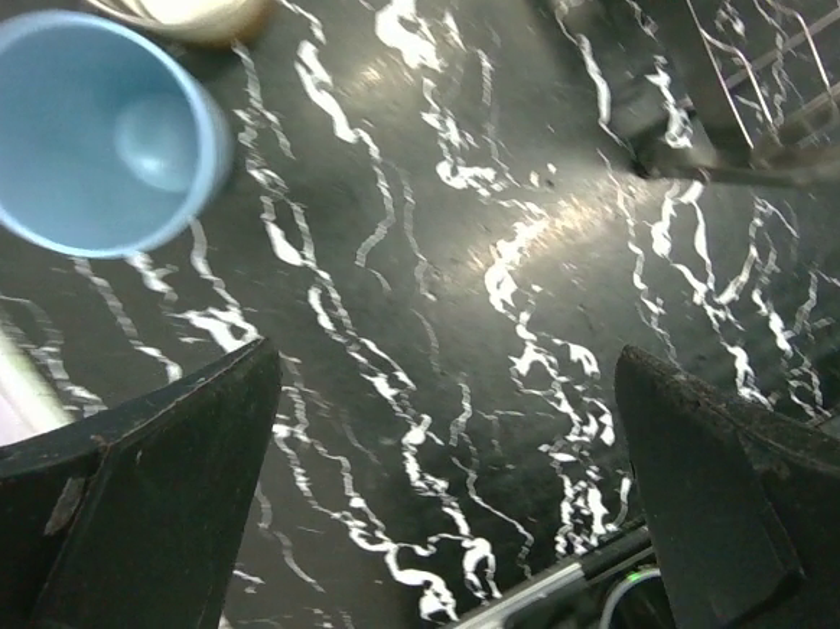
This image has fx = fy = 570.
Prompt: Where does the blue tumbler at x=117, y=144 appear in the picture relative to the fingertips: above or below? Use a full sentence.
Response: In the picture, the blue tumbler at x=117, y=144 is above the fingertips.

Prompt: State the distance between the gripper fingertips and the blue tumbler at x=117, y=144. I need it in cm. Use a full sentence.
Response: From the fingertips, the distance to the blue tumbler at x=117, y=144 comes to 23 cm.

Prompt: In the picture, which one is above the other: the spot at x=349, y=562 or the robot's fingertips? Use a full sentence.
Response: The robot's fingertips appear above the spot at x=349, y=562 in the picture.

